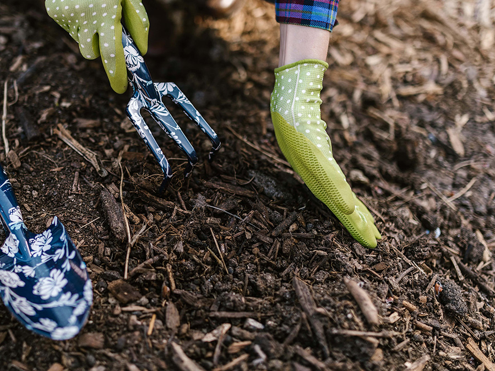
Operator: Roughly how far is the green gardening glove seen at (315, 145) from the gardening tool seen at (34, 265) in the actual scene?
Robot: 308 millimetres.
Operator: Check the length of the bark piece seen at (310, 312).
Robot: 82 millimetres.
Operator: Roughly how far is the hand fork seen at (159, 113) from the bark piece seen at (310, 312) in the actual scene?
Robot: 248 millimetres.
